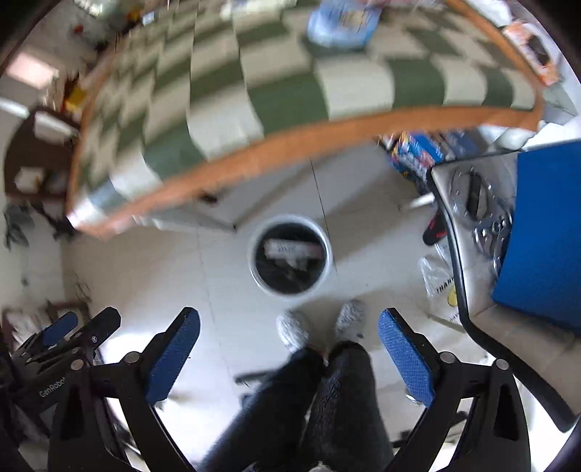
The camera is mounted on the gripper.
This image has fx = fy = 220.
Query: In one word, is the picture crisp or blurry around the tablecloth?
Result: Blurry
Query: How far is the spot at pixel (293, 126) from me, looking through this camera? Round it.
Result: approx. 9 inches
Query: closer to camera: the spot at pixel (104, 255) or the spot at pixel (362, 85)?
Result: the spot at pixel (362, 85)
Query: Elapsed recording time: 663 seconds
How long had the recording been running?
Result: 663 seconds
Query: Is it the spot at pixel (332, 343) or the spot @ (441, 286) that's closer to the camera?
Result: the spot @ (441, 286)
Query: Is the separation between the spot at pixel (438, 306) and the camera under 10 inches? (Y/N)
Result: N
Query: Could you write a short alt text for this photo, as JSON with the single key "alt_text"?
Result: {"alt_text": "Wide-angle view past two dark gripper fingers toward a checkered tablecloth, a round dark container on a pale floor, and a person's shoes."}
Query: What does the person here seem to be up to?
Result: Someone seems to be standing at a cloth-covered table with a gripper, perhaps about to handle items nearby.
